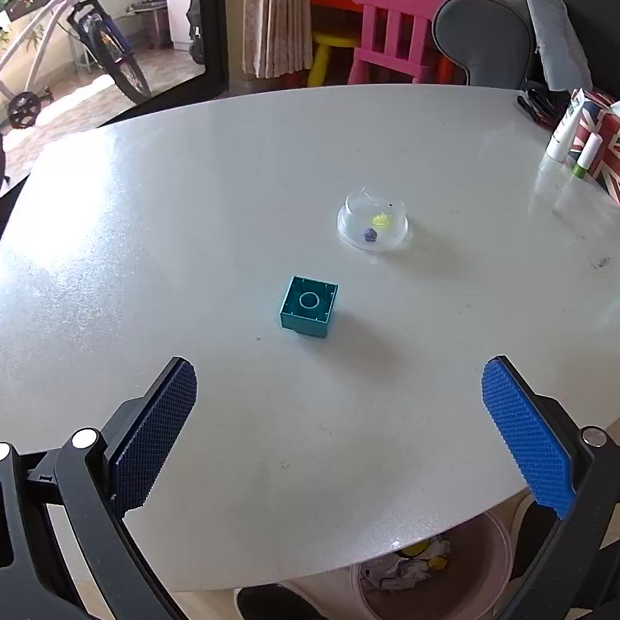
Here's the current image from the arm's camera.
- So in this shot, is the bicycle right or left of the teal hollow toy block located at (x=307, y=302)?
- left
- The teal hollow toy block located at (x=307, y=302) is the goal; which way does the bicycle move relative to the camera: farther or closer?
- closer
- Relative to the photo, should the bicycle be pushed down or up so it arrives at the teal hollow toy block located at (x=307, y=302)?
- down
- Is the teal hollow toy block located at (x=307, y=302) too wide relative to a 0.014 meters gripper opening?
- yes
